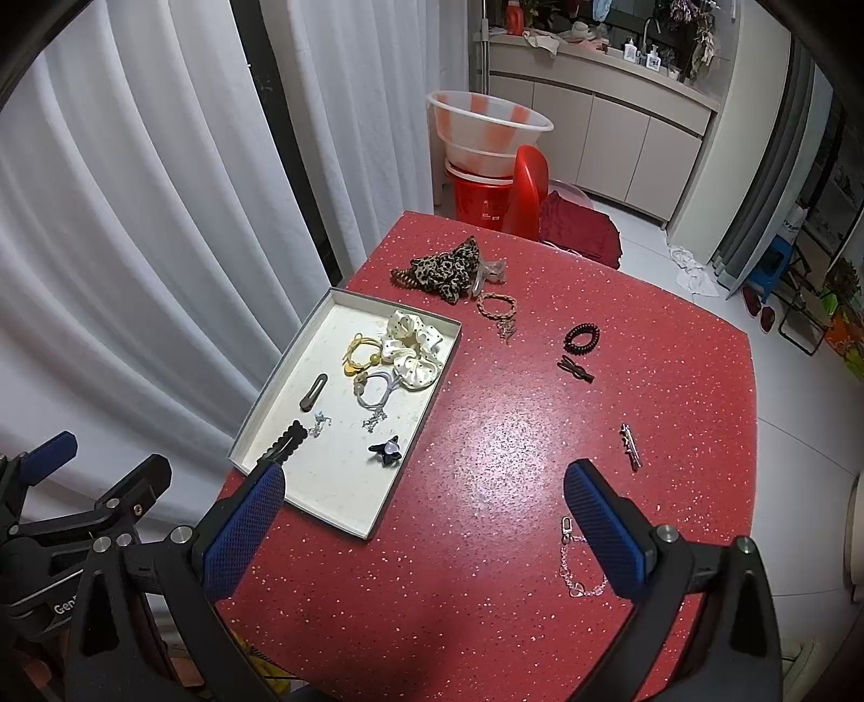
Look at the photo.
From the camera's view, would pushing the metal clip at (631,452) on its left side make it slide toward the dotted cream scrunchie?
Answer: No
To approach the metal clip at (631,452) from the side away from the dotted cream scrunchie, do I come in from the right or left, in the camera view?
Answer: Right
With y pointing up, when moving the mouse from the dotted cream scrunchie to the metal clip at (631,452), is the vertical offset positive or negative?
Answer: Negative
